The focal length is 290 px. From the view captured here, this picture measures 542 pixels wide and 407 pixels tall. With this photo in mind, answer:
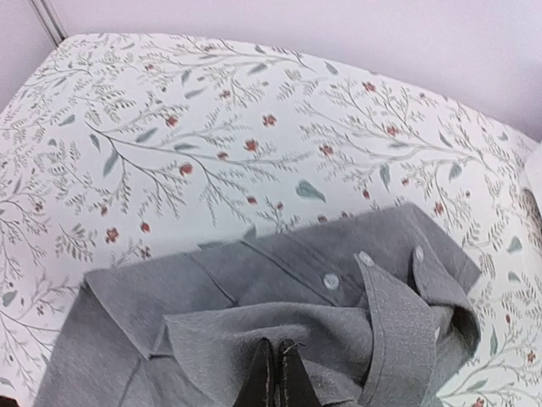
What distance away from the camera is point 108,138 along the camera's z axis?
1.038ft

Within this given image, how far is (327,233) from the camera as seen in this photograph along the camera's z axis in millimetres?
262

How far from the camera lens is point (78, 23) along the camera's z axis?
424 millimetres

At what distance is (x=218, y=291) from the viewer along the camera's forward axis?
239 millimetres

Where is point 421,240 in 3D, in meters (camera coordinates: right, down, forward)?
(0.145, 0.036, 0.252)

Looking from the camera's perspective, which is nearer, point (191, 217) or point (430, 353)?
point (430, 353)

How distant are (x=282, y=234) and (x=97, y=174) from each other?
0.224 m

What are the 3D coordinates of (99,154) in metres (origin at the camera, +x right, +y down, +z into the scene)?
(-0.208, -0.059, 0.307)

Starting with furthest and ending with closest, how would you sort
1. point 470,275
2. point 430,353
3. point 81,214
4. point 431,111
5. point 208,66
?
point 208,66 > point 431,111 > point 81,214 > point 470,275 > point 430,353

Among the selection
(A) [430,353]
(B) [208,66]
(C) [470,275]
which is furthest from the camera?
(B) [208,66]

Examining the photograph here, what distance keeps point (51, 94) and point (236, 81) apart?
32.3 centimetres

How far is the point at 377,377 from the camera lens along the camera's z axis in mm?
125

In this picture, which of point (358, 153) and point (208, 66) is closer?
point (358, 153)

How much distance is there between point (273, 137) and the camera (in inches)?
12.26

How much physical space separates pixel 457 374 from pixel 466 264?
10.9 cm

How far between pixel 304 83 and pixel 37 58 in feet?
1.901

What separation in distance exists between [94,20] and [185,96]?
0.328 metres

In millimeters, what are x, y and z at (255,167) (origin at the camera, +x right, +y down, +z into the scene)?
(-16, -37, 296)

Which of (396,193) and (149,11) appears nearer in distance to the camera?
(396,193)

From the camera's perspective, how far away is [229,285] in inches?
9.50

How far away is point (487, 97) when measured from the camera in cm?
32.5

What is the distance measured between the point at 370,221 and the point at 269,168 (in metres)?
0.114

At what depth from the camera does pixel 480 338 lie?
0.217 m
